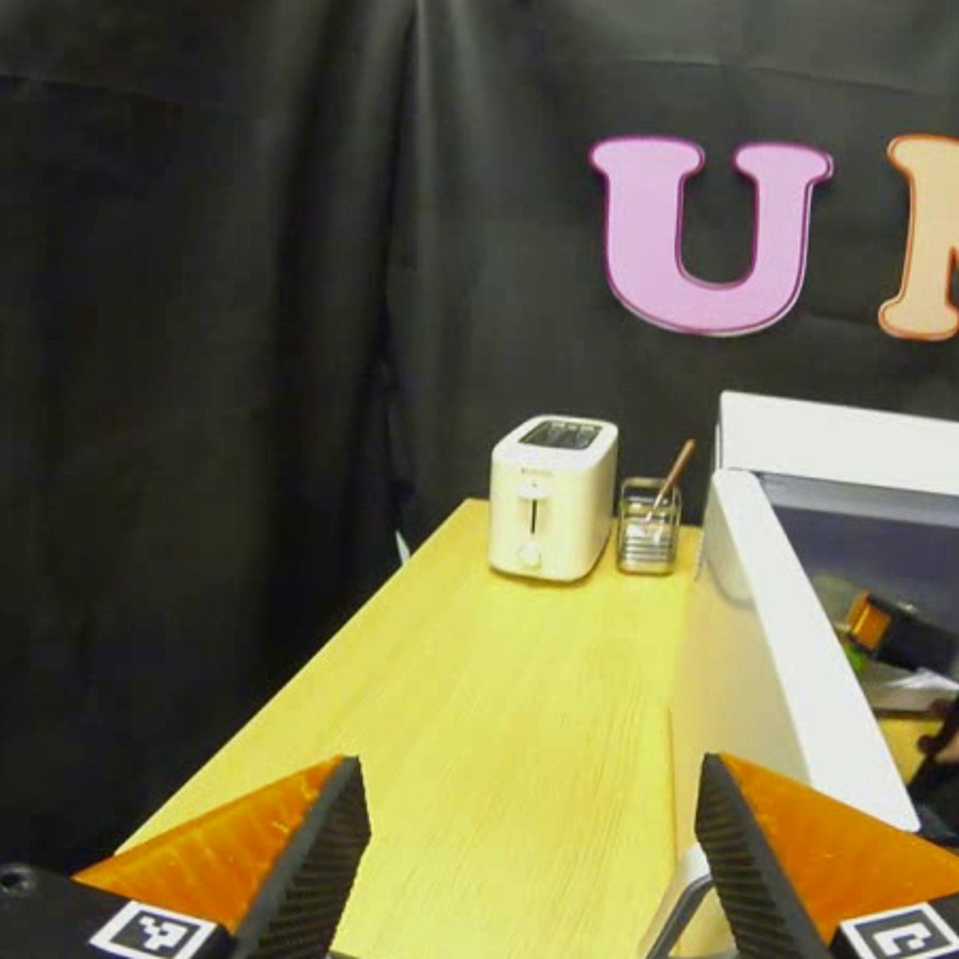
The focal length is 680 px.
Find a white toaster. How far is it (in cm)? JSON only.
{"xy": [552, 461], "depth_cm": 69.1}
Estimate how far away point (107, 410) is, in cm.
49.8
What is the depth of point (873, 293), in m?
0.76
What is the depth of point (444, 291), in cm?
88.3
